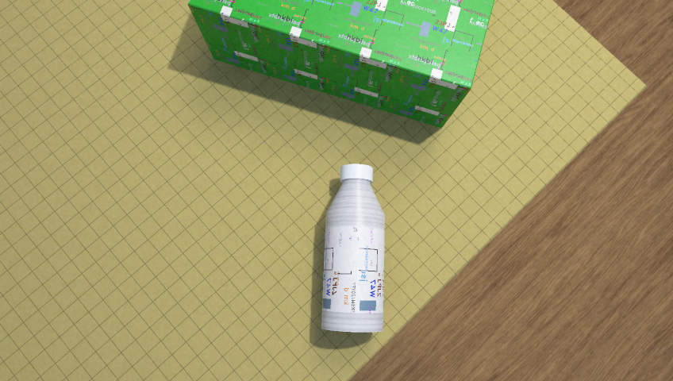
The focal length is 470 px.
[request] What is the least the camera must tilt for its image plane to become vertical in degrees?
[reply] 78°
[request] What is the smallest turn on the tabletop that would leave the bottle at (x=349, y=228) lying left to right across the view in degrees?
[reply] 88°
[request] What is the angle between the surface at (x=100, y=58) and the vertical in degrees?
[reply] 90°
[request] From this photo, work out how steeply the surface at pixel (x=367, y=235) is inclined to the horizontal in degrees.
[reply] 20°
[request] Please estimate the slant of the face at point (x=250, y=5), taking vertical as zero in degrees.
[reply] 90°
